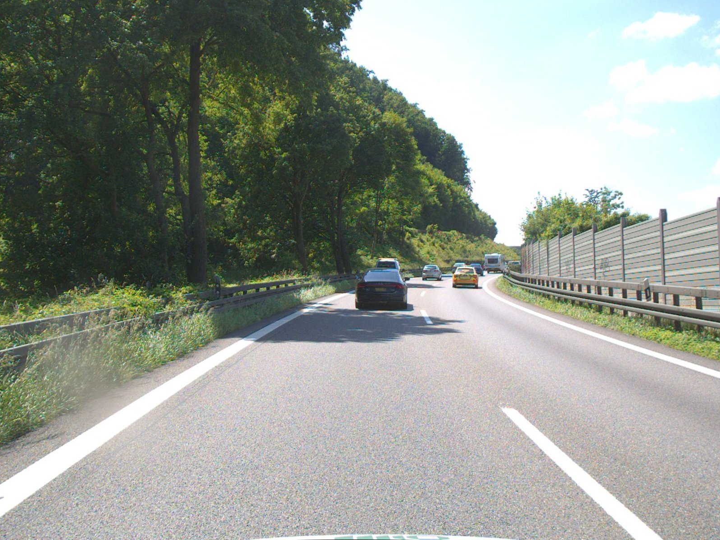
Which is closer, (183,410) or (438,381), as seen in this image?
(183,410)

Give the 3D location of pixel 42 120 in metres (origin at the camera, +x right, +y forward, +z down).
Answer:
(-8.38, 19.09, -3.76)

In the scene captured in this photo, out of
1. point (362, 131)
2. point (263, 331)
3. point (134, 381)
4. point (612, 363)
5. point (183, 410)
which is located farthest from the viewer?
point (362, 131)

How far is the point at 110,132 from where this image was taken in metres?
25.6

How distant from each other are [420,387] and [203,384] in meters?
2.78

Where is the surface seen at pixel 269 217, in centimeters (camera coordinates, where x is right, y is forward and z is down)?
(-579, 4653, -323)

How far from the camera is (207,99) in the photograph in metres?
26.5

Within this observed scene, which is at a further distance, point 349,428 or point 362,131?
point 362,131

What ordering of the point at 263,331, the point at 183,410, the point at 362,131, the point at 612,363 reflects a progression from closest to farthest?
the point at 183,410
the point at 612,363
the point at 263,331
the point at 362,131

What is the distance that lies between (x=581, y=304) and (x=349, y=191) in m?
40.8

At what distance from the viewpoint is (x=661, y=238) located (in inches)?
886

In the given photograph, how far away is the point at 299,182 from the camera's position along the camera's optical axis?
162ft

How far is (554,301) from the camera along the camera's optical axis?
28432 millimetres

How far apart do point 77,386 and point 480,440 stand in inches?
168

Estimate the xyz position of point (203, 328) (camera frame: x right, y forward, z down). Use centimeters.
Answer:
(-299, 1383, 107)

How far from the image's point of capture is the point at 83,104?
2467 cm

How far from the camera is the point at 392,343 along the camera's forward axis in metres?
14.4

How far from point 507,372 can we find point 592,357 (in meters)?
2.92

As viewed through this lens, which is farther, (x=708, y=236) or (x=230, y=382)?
(x=708, y=236)

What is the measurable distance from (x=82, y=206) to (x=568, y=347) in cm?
1560

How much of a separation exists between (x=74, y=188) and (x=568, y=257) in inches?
928

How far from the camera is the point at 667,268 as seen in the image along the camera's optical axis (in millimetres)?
22113

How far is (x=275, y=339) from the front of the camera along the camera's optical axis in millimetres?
14938
